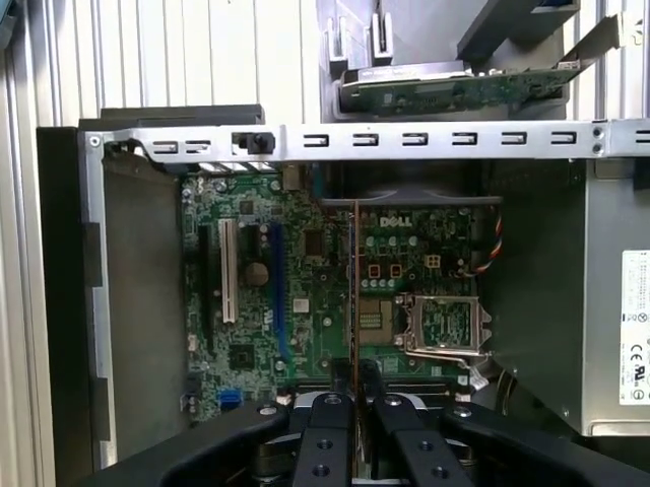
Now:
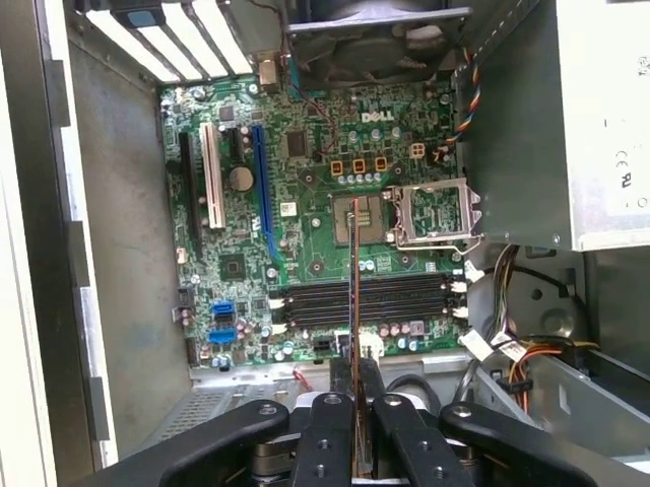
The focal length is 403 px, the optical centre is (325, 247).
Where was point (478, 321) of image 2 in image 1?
hidden
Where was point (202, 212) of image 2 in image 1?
[216, 304]
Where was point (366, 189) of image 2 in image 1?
[379, 292]
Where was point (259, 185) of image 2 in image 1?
[274, 281]
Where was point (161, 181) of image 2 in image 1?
[178, 268]
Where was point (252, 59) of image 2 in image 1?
[278, 165]
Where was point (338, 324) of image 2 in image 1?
hidden
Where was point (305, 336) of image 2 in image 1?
hidden
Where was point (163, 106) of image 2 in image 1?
[184, 195]
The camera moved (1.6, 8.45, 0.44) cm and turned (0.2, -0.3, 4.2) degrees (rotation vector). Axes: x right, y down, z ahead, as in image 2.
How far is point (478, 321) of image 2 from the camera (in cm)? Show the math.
In image 1: hidden, so can't triangulate
Depth ≈ 35.1 cm
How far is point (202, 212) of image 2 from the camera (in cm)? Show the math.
In image 1: (216, 304)
Lens distortion: small
Corrected for the turn = (216, 304) rotated by (-0.2, 0.3, -4.2) degrees = (223, 313)
Shift in y = 313 - 212 = 101 px
Pixels from centre = 313 - 247 = 66 px
Depth = (focal length * move down - pixels from centre * move ahead) / shift = (403 * 8.45 - 66 * 0.44) / 101 = (3405.35 - 29.04) / 101 = 3376.31 / 101 = 33.4 cm
